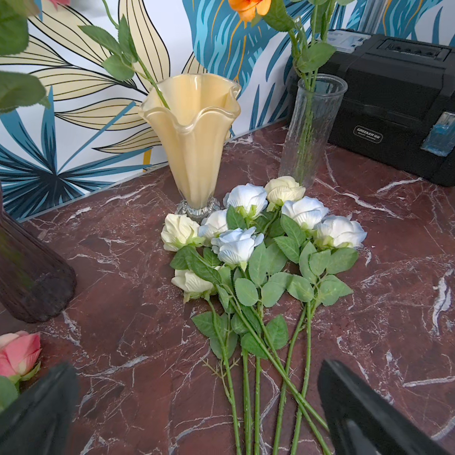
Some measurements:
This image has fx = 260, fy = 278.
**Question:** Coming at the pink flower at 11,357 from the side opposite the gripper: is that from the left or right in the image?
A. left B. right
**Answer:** A.

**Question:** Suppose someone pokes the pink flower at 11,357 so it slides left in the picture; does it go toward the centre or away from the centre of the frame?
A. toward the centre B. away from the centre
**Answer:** B.

